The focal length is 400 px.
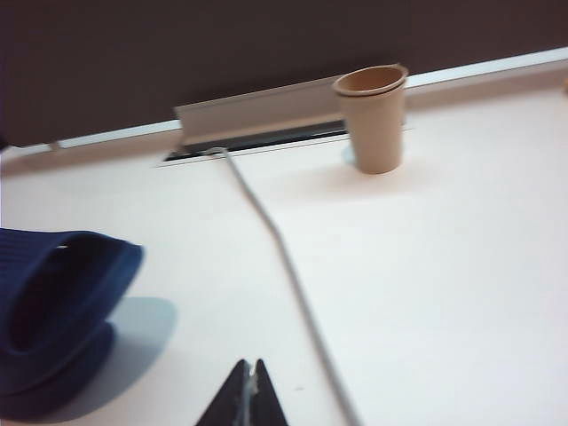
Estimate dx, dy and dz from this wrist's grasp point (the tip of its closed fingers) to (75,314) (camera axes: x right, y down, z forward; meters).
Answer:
(-0.119, 0.024, 0.147)

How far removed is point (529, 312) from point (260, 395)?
23.8 centimetres

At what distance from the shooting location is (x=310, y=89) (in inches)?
24.74

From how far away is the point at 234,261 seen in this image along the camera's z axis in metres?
0.381

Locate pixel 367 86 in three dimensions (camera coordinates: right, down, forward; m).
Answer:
(0.089, -0.141, 0.455)

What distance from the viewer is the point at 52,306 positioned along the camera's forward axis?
0.899 ft

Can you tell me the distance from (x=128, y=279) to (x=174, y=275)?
0.123 m

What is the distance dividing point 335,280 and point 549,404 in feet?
0.523

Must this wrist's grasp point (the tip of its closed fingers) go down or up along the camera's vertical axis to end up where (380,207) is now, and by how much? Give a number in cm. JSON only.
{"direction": "up", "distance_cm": 4.2}

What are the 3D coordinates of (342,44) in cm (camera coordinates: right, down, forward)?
(8.0, -25.3, 61.4)

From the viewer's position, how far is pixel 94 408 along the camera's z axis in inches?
11.02

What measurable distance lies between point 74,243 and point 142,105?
1.627 ft

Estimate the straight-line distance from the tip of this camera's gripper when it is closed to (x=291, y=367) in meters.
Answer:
0.186

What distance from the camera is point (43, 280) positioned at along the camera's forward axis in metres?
0.287

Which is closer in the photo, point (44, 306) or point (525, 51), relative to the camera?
point (44, 306)

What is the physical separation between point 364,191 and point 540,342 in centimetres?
22.2

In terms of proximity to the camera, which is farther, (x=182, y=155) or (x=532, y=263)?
(x=182, y=155)

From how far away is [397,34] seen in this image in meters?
0.593

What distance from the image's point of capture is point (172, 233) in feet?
1.481

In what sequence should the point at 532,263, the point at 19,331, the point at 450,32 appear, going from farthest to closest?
the point at 450,32 → the point at 532,263 → the point at 19,331

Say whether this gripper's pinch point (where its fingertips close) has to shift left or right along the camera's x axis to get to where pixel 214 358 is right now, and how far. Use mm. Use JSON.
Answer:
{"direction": "left", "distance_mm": 45}

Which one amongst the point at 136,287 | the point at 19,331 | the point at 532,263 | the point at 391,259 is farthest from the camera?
the point at 136,287

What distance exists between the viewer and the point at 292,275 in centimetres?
34.3

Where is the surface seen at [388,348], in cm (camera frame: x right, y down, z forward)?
(6.4, 8.8, 26.2)

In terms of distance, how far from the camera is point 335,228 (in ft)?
1.260

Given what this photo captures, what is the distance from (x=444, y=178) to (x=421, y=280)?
146 millimetres
